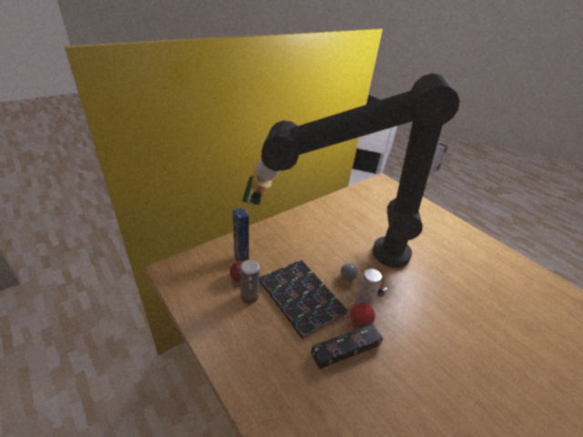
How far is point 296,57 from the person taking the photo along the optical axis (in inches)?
48.90

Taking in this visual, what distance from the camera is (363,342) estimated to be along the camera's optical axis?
0.88m

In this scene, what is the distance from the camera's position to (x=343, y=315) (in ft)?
3.24

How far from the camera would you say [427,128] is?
34.72 inches

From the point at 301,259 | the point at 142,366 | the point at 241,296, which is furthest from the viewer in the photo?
the point at 142,366

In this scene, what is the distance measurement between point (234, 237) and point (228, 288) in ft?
0.52

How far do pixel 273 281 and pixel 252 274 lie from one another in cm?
14.8

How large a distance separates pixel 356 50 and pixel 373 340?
1.14 meters

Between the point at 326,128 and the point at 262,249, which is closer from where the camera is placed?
the point at 326,128

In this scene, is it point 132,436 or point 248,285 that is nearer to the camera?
point 248,285

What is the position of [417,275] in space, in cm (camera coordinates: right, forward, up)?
(42.2, 113.9, -19.0)

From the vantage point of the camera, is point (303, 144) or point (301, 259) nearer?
point (303, 144)

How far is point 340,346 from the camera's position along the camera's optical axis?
2.852 ft

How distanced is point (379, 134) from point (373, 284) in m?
1.46

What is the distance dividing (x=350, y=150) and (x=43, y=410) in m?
1.81

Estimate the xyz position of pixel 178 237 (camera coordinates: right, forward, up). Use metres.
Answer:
(-0.449, 1.350, -0.074)

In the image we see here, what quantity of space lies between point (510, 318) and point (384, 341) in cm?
42.0

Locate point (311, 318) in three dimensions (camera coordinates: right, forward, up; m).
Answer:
(0.057, 0.954, -0.279)

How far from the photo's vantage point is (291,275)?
107.3cm

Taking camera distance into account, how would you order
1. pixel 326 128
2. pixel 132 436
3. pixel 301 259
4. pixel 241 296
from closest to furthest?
pixel 326 128 → pixel 241 296 → pixel 301 259 → pixel 132 436

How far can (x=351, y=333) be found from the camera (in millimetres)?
901

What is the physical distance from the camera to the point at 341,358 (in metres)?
0.87

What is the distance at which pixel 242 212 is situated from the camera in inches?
39.88
